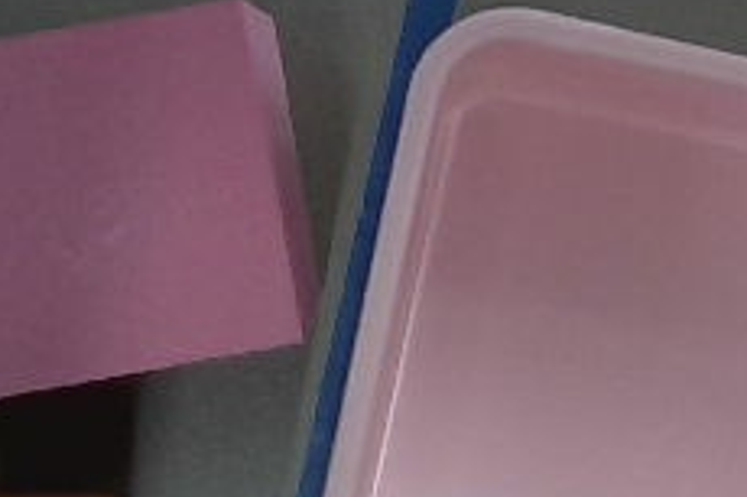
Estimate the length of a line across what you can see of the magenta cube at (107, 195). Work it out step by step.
True size ≈ 5.7 cm
Endpoints: (77, 27), (140, 372)
Size in the image = √((140 - 77)² + (372 - 27)²) = 351 px
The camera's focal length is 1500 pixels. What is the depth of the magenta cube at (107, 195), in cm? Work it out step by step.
Distance from the camera = focal length × true size / size in the image = 1500 × 5.7 / 351 = 24.4 cm
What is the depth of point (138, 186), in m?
0.24
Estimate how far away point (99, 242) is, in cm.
24.4
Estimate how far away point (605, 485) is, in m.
0.32
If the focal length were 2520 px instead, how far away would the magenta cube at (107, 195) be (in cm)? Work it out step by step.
Distance from the camera = focal length × true size / size in the image = 2520 × 5.7 / 351 = 40.9 cm
